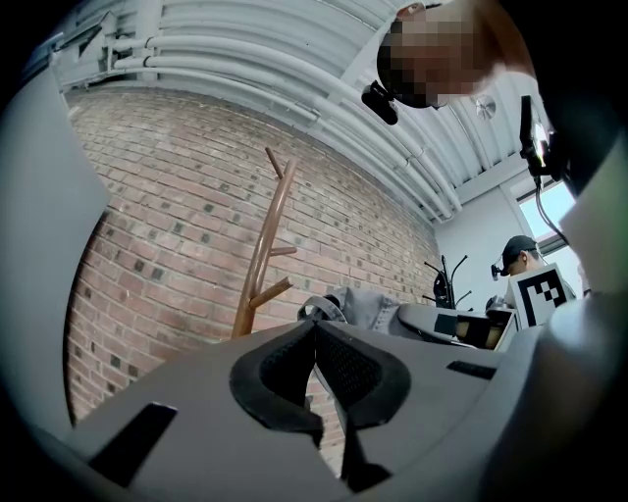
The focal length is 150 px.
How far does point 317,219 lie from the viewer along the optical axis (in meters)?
0.73

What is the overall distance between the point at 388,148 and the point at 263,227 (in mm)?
1212

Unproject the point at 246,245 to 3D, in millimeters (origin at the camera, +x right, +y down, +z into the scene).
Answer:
(-250, -18, 522)

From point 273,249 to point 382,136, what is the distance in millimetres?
1451

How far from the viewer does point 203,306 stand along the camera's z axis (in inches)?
15.31

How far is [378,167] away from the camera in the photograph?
3.964 ft

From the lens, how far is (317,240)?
0.69 metres

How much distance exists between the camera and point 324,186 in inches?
33.38

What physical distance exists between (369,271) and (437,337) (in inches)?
28.13

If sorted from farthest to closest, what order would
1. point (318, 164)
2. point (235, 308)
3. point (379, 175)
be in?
point (379, 175), point (318, 164), point (235, 308)

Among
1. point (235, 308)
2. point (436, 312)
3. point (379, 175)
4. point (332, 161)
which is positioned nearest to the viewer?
point (436, 312)

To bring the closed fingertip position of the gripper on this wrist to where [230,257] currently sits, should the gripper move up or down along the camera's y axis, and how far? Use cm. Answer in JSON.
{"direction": "up", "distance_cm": 2.9}

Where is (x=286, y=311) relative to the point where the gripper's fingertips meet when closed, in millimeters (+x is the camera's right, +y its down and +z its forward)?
(-111, 172, 406)

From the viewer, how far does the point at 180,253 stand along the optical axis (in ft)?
1.30

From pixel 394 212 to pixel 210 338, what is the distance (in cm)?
150.2

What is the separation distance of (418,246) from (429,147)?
3.514ft

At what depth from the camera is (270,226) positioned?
0.30 metres

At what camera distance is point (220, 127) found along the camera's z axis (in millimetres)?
617

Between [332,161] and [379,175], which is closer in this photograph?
[332,161]

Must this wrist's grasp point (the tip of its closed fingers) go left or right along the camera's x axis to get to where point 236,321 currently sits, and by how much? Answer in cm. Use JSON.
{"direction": "left", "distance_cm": 14.0}

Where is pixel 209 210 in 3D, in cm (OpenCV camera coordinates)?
(-40.0, -15.4, 48.8)

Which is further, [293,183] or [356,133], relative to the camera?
[356,133]

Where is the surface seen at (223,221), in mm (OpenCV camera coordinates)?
(-343, -111, 503)

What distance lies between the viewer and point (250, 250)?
524mm

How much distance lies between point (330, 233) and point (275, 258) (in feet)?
1.03

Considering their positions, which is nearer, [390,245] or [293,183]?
[293,183]

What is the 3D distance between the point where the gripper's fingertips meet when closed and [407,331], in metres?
0.12
